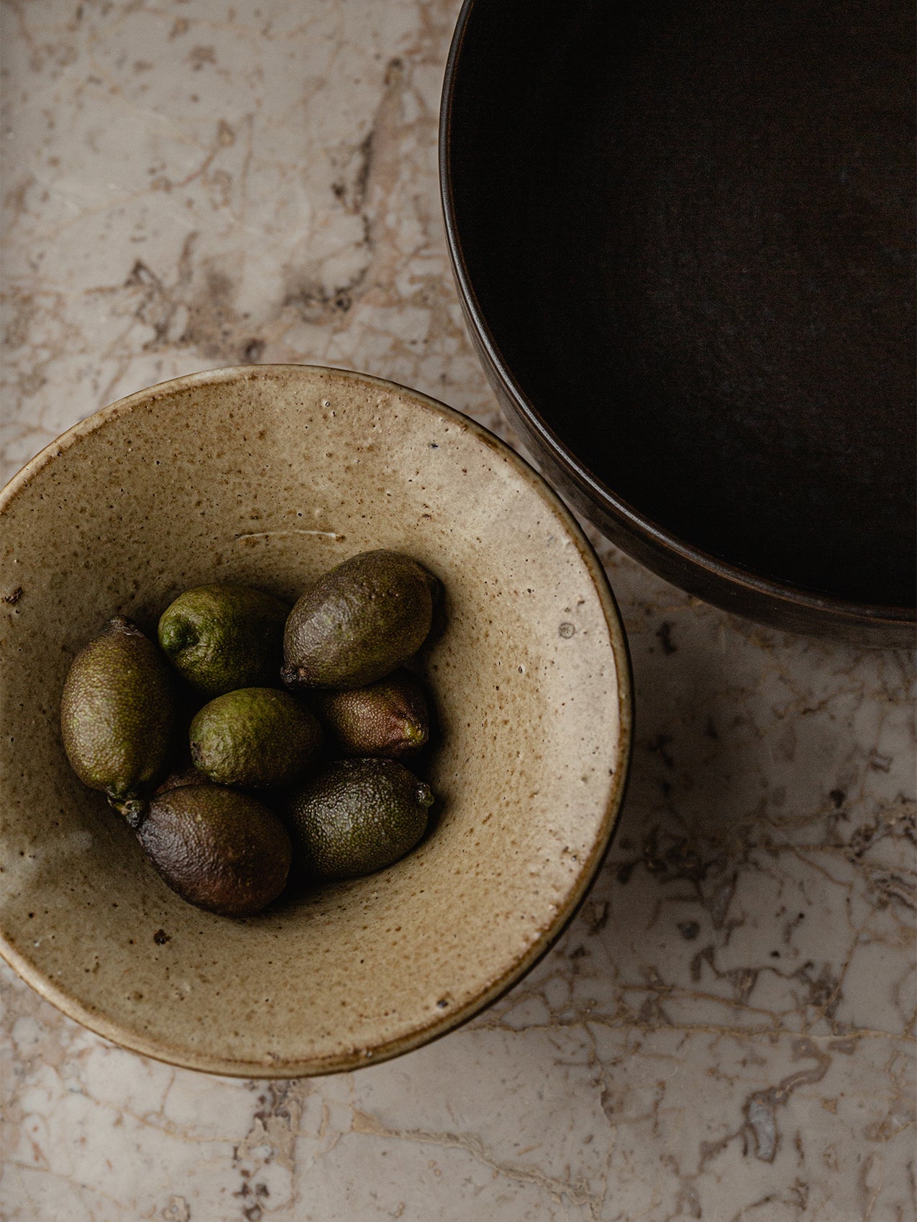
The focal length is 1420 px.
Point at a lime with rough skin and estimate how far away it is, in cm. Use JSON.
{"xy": [118, 714], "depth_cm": 37.0}
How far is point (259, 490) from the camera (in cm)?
40.6
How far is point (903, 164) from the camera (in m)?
0.400
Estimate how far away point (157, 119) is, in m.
0.500
